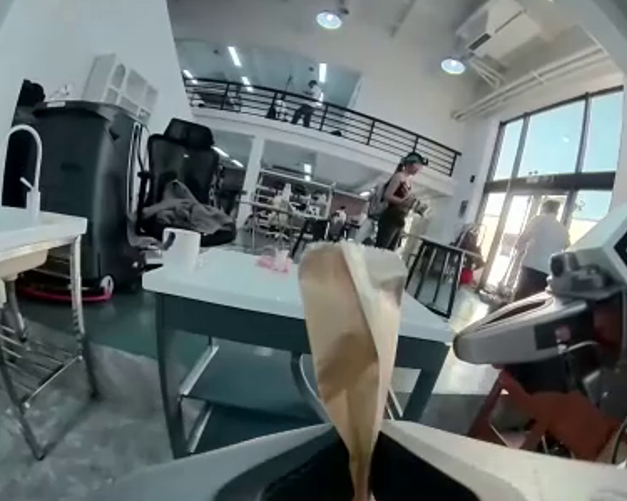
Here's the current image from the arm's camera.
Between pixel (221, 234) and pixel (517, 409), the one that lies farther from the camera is pixel (221, 234).
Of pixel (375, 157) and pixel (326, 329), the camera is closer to pixel (326, 329).
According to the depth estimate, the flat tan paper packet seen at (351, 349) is 3.4 inches from the camera.
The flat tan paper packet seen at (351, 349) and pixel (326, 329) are 0.5 inches apart.
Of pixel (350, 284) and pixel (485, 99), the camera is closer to pixel (350, 284).
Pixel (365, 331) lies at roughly 3.4 inches from the camera.
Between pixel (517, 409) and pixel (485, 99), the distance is 271.7 inches.
